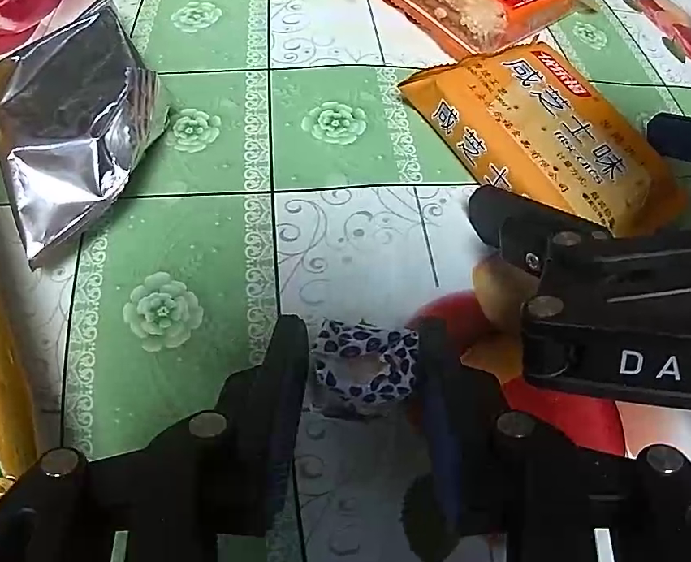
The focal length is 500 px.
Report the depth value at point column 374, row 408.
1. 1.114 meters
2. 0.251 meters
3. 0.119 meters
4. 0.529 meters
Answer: 3. 0.119 meters
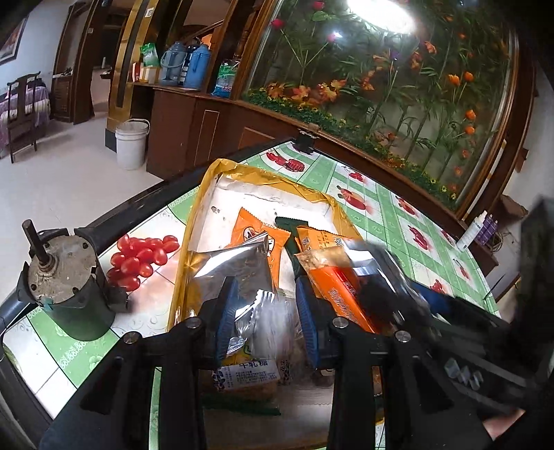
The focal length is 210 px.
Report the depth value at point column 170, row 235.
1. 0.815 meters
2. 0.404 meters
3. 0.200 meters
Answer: 3. 0.200 meters
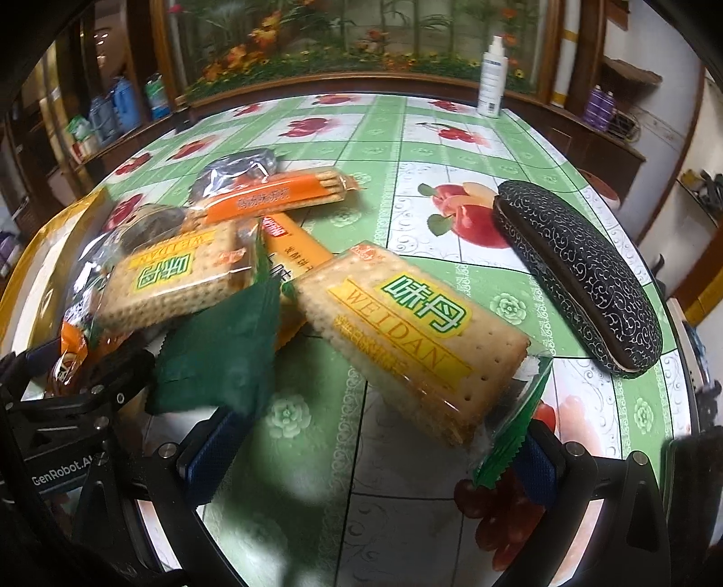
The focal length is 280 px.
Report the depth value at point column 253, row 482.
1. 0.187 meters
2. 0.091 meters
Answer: 2. 0.091 meters
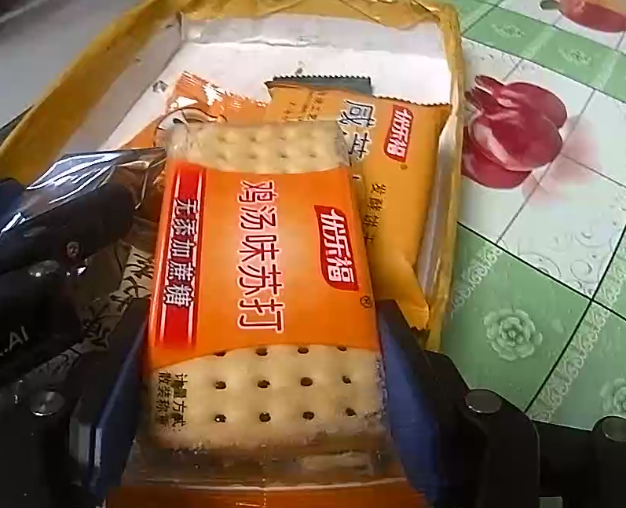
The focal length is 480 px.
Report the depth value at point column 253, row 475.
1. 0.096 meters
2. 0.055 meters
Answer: 1. 0.096 meters
